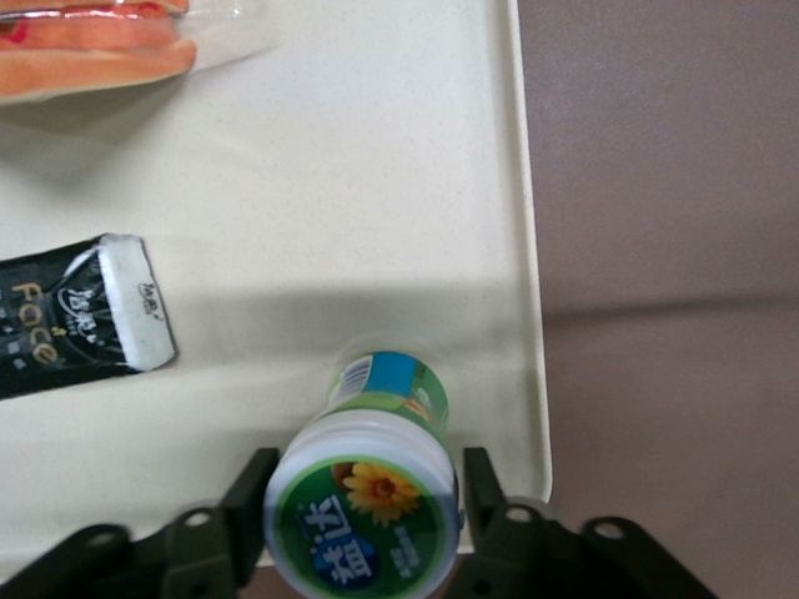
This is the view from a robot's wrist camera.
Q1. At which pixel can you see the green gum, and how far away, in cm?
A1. x=361, y=524, 13 centimetres

